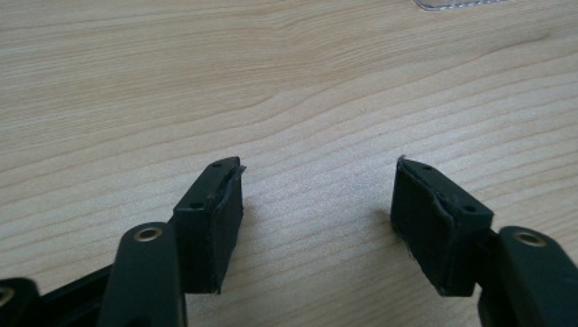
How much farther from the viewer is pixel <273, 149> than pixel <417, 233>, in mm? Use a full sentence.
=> With pixel <417, 233> set to zero depth, pixel <273, 149> sits at 44 mm.
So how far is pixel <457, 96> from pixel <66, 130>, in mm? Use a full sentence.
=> Going straight from pixel <457, 96> to pixel <66, 130> covers 178 mm.
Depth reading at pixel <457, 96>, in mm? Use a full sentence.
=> The z-distance from the camera to pixel <457, 96> is 139 mm.
